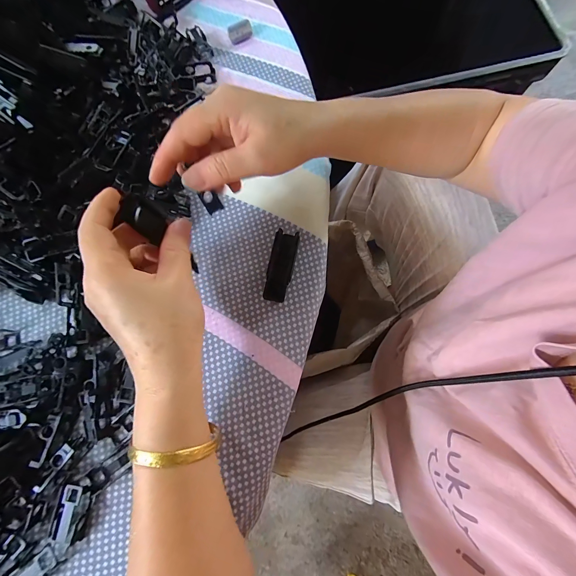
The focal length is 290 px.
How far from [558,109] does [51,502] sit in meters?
0.502

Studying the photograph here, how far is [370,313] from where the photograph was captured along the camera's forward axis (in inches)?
21.77

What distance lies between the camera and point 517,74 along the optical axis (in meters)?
0.537

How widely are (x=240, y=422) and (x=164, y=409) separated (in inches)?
3.42

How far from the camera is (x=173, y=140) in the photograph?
0.193 m

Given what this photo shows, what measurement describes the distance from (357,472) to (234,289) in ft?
1.183

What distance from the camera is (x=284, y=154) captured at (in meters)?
0.198

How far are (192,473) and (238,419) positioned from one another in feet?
0.215

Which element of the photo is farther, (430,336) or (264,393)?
(430,336)

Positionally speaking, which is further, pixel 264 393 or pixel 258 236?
pixel 258 236

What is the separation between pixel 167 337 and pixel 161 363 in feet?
0.050

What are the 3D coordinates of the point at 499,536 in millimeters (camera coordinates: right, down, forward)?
(116, 137, 158)

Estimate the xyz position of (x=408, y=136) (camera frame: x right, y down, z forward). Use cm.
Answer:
(10.3, -12.9, 24.5)

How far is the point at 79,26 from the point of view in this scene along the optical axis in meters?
0.288

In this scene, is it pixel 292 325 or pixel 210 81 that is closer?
pixel 292 325

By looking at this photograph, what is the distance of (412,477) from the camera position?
25.5 cm

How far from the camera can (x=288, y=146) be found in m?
0.197

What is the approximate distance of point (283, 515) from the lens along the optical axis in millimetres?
916

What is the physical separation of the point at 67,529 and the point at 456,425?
29.9cm

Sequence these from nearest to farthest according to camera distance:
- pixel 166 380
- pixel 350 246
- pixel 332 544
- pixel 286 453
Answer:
pixel 166 380
pixel 286 453
pixel 350 246
pixel 332 544

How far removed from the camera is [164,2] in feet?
1.075

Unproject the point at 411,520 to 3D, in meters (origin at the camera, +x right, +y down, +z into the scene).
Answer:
(0.095, 0.178, 0.221)

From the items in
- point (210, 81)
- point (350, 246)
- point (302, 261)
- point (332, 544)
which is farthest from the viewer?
point (332, 544)
